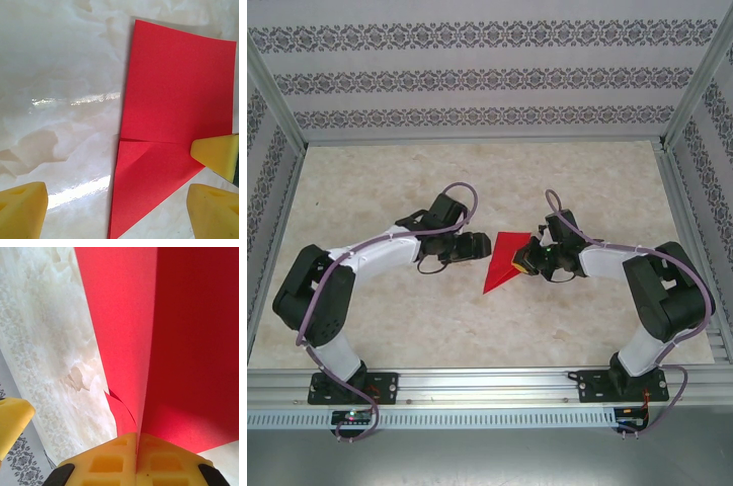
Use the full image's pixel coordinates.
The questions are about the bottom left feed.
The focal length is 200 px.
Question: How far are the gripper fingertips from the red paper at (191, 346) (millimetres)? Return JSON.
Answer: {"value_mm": 51}

